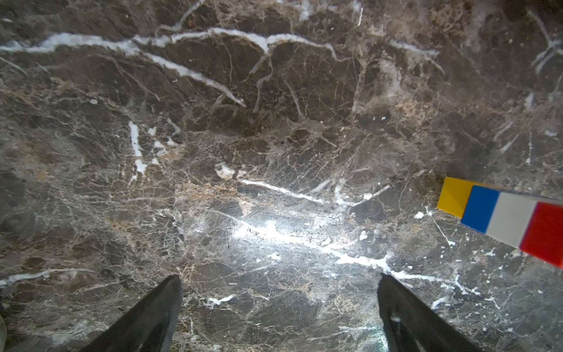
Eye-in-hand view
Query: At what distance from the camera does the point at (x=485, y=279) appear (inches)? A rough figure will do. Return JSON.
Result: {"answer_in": 9}
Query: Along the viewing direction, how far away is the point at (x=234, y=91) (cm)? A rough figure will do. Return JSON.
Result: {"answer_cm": 16}
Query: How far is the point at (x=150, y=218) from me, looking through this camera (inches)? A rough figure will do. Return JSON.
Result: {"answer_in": 7}
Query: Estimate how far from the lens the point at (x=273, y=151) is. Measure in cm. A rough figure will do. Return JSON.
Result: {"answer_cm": 17}
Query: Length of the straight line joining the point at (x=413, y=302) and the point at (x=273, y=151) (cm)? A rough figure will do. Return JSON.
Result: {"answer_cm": 13}
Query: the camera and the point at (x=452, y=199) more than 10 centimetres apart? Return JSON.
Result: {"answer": true}
